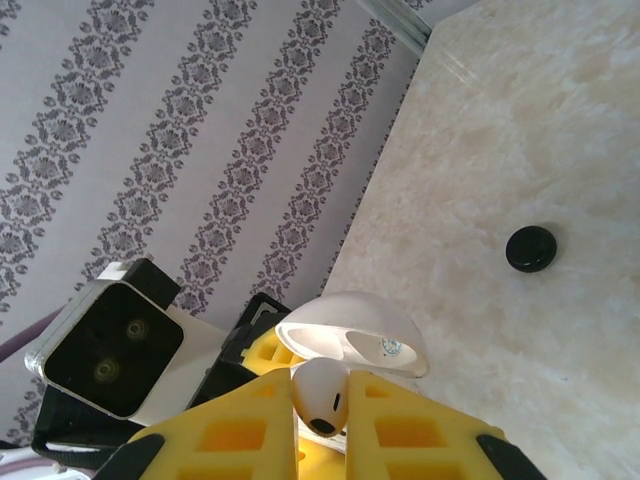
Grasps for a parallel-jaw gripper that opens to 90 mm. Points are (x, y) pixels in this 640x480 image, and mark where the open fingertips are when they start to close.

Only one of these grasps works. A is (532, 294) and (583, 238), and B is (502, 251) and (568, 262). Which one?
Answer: B

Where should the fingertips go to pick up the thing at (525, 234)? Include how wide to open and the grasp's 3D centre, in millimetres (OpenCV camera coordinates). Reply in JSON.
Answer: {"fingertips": [[512, 278], [557, 224]], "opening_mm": 70, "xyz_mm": [220, 8, 402]}

